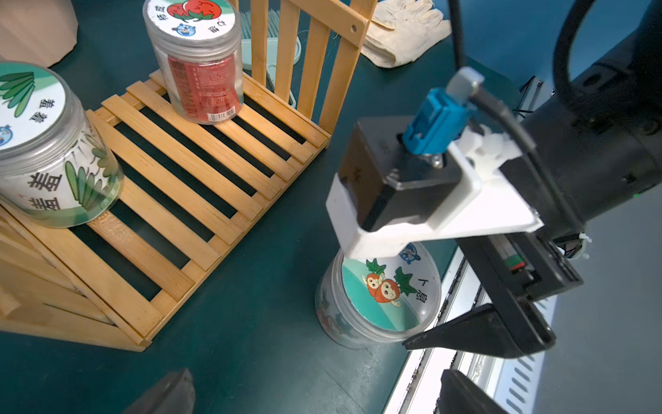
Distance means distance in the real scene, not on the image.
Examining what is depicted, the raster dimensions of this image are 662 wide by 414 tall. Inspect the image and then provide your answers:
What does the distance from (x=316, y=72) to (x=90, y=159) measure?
0.213m

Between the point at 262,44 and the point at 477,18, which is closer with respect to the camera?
the point at 262,44

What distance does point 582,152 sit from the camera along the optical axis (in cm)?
13.3

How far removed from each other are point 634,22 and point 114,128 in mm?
741

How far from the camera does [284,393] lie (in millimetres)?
217

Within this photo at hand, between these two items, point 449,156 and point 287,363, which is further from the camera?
point 287,363

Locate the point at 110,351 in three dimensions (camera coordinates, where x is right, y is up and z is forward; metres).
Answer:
(-0.178, -0.108, 0.198)

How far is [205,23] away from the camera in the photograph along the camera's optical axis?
240 millimetres

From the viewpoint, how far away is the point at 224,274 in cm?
24.6

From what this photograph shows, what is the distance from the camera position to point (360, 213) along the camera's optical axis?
10.1cm

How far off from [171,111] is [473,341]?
34.1 centimetres

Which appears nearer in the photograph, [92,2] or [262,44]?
[262,44]

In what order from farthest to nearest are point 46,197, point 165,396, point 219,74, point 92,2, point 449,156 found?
point 92,2, point 219,74, point 46,197, point 449,156, point 165,396

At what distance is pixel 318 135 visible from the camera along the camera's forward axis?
0.330 m

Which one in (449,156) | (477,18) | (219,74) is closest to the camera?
(449,156)

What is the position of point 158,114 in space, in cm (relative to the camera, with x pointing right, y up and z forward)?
(-19.2, 9.5, 29.2)

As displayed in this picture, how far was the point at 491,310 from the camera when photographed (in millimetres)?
144

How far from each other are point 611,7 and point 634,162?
0.532 metres

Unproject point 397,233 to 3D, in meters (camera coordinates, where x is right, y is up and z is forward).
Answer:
(0.025, -0.010, 0.104)

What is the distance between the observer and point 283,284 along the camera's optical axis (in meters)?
0.257

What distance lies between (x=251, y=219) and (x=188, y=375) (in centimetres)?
18.2

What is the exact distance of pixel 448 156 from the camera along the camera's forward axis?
9.9cm

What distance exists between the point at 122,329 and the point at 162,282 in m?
0.040
